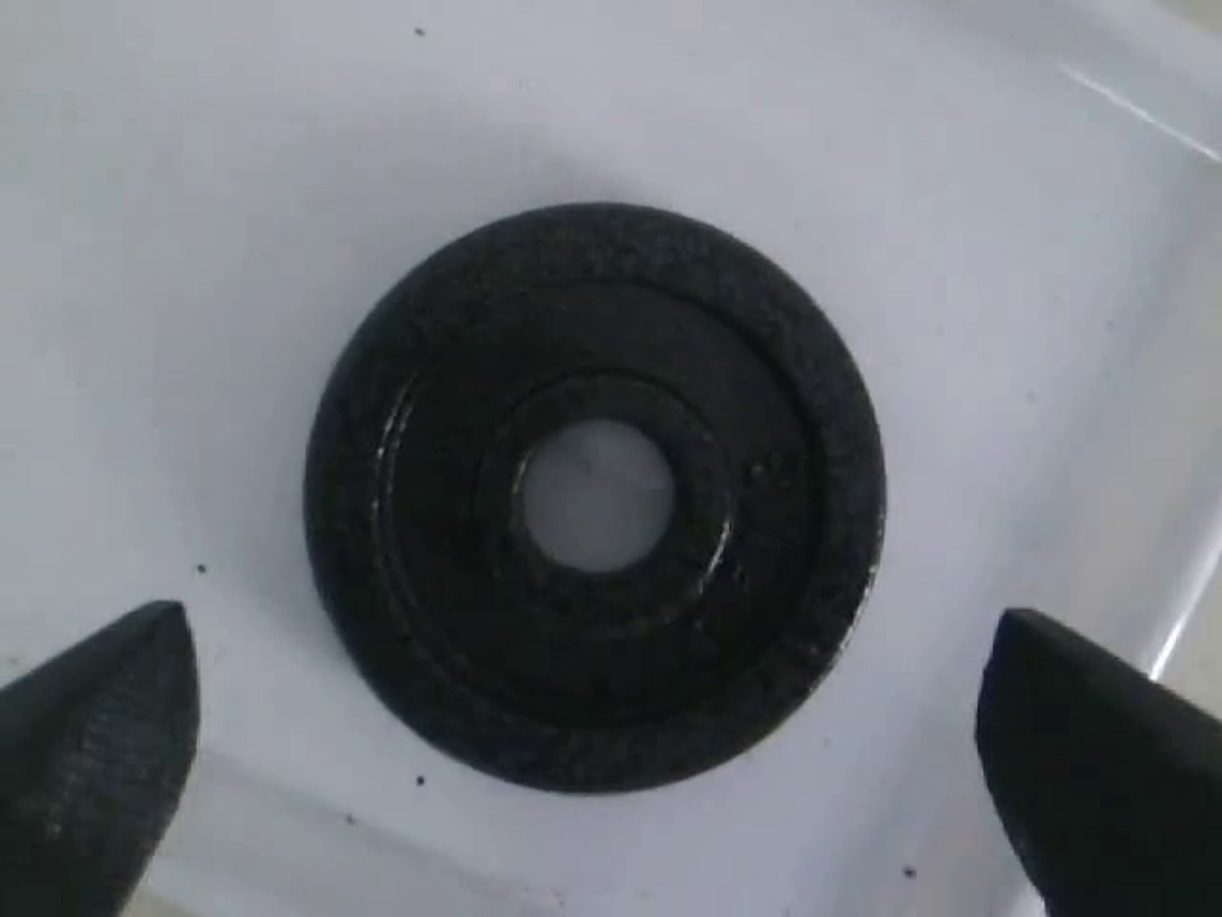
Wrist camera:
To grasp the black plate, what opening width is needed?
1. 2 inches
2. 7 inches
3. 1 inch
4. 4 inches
4

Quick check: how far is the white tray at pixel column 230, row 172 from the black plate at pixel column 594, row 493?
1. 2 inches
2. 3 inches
2

